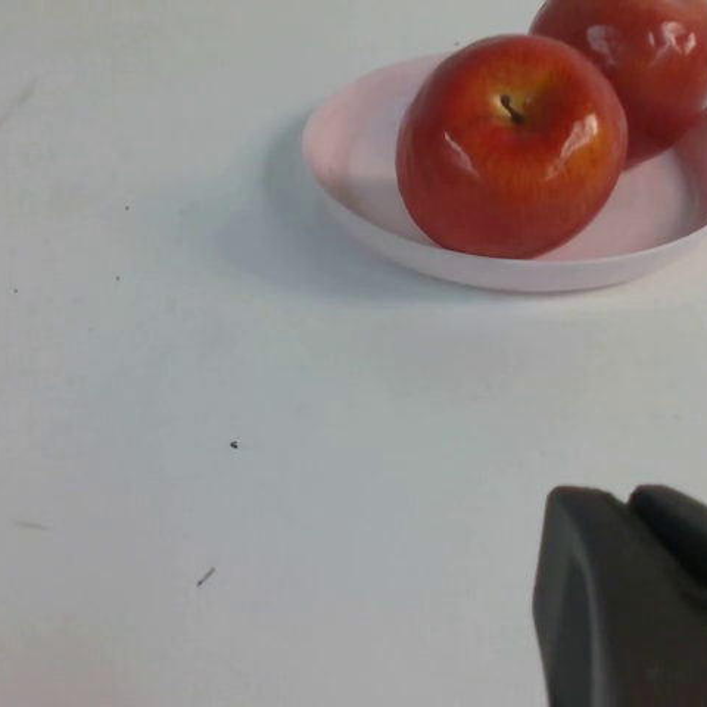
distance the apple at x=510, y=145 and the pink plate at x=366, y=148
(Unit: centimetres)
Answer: About 12.8 cm, straight-line.
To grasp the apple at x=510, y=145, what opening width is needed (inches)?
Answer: Around 3.1 in across.
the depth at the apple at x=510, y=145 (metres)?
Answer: Estimated at 0.303 m.
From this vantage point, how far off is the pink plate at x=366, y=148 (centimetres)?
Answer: It's 42.3 cm away.
